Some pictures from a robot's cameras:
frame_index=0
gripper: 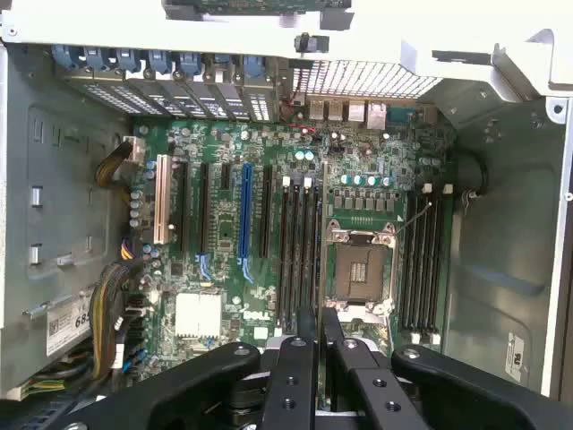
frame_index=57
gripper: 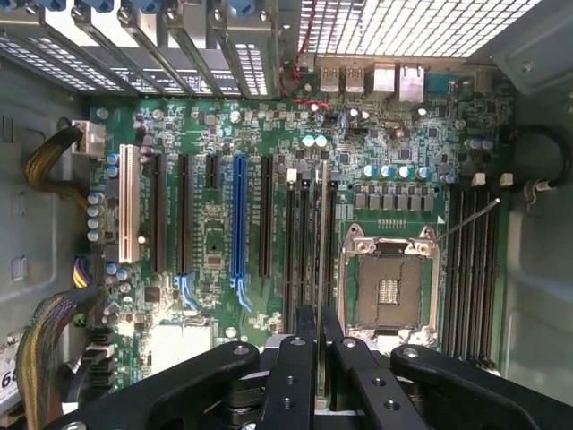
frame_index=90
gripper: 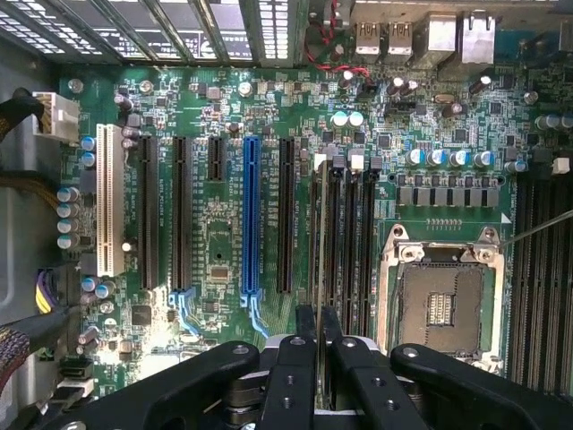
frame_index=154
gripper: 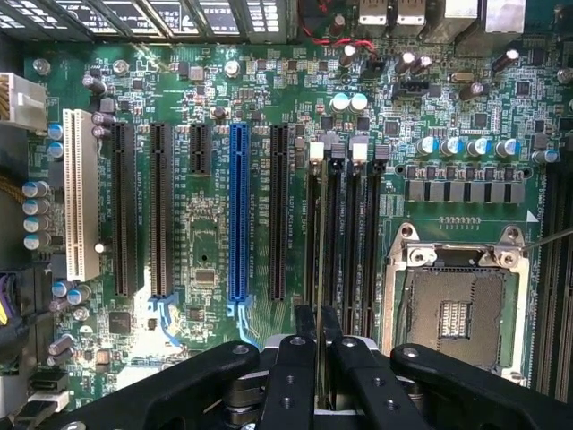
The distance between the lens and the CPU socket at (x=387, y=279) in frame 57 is 0.269 m.
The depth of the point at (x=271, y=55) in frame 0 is 0.196 m.
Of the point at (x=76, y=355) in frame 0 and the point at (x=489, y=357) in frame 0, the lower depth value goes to the point at (x=489, y=357) in frame 0.
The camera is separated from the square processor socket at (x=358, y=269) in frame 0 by 0.352 m.
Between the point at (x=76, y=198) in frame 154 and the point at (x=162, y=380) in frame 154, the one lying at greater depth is the point at (x=76, y=198) in frame 154.
